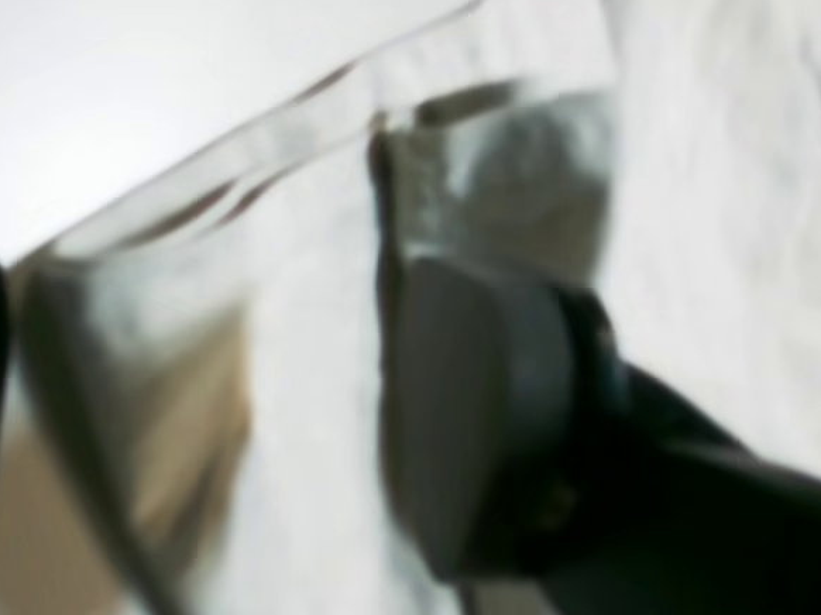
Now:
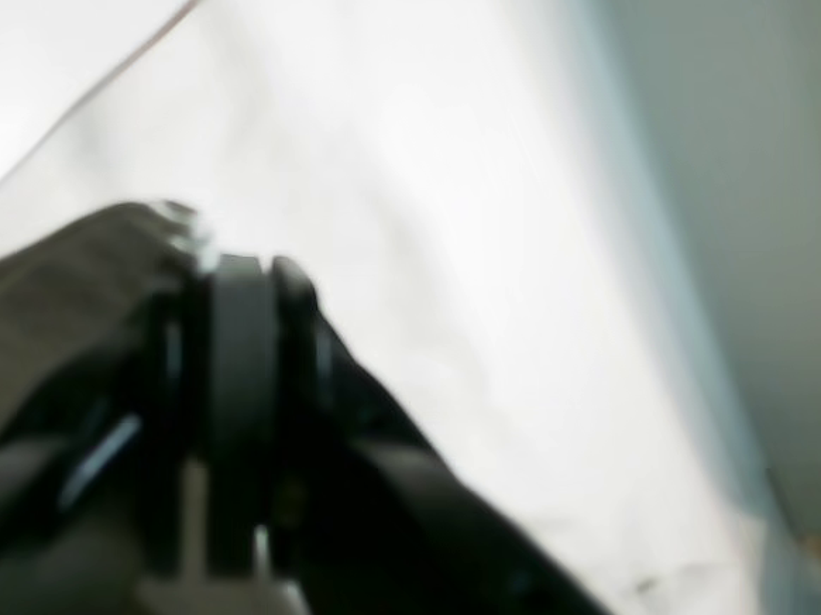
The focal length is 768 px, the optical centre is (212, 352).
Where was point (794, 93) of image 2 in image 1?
out of view
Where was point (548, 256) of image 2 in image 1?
out of view
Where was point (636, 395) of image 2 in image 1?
out of view
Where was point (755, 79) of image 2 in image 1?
out of view
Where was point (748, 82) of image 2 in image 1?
out of view
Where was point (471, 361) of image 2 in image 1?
out of view
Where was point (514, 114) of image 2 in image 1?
out of view
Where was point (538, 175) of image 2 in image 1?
out of view
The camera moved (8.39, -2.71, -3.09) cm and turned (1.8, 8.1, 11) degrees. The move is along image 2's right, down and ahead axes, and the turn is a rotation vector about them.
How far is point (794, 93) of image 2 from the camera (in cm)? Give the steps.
Same point in image 1: out of view, so can't triangulate
Estimated depth ≈ 50.5 cm
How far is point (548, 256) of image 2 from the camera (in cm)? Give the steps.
Same point in image 1: out of view, so can't triangulate
Estimated depth ≈ 47.7 cm
